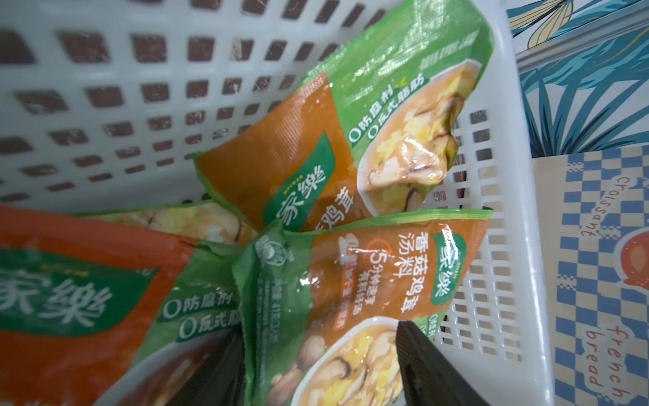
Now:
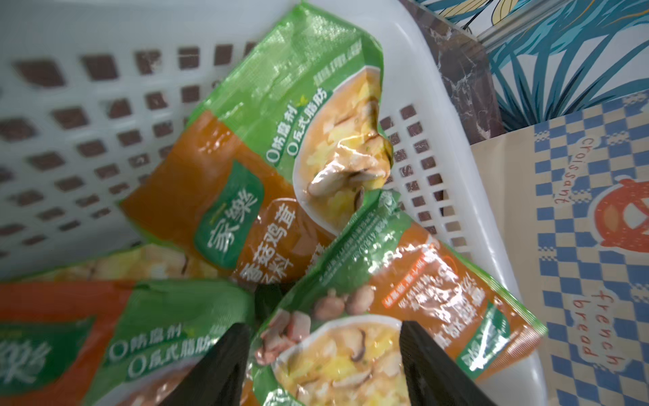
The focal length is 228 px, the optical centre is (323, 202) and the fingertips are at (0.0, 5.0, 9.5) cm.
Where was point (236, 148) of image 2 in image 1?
[329, 120]
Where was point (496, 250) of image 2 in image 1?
[537, 270]
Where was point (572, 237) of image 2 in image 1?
[595, 270]
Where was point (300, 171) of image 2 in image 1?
[368, 157]
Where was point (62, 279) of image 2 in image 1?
[121, 224]
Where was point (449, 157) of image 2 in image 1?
[510, 169]
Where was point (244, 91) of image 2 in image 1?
[360, 60]
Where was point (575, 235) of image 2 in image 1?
[598, 268]
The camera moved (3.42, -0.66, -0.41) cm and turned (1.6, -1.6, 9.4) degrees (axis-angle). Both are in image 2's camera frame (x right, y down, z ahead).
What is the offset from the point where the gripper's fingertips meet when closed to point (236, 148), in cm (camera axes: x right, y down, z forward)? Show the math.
Match in image 1: (329, 120)
Lens distortion: small
With the camera's turn undone = (329, 120) rotated by (-1.6, 1.6, -9.4) degrees = (322, 127)
Shift in x = 322 - 236 = 86 px
Pixels from centre = 322 - 323 = -1 px
Depth = (focal length * move right - pixels from centre * move ahead) / shift = (228 * 3.42 - (-1) * (-0.41)) / 86 = (779.76 - 0.41) / 86 = 779.35 / 86 = 9.1 cm
Right of the camera ~ -3.5 cm
Down from the camera ~ -2.0 cm
From the fingertips = (right, down, depth) - fingertips = (-3.5, -2.0, 9.1) - (0.0, 5.0, 9.5) = (-3.5, -7.0, -0.4) cm
Would the fingertips close on that exact spot? no
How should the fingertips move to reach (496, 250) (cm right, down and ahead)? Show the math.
Match in image 1: (537, 270)
Lens distortion: small
With the camera's turn undone = (537, 270) rotated by (-1.6, 1.6, -9.4) degrees = (560, 241)
Shift in x = 560 - 496 = 64 px
Pixels from centre = 560 - 323 = 237 px
Depth = (focal length * move right - pixels from centre * move ahead) / shift = (228 * 3.42 - 237 * (-0.41)) / 64 = (779.76 - (-97.17)) / 64 = 876.93 / 64 = 13.7 cm
Right of the camera ~ 10.4 cm
Down from the camera ~ 2.7 cm
From the fingertips = (right, down, depth) - fingertips = (10.4, 2.7, 13.7) - (0.0, 5.0, 9.5) = (10.4, -2.3, 4.2) cm
Would the fingertips close on that exact spot? no
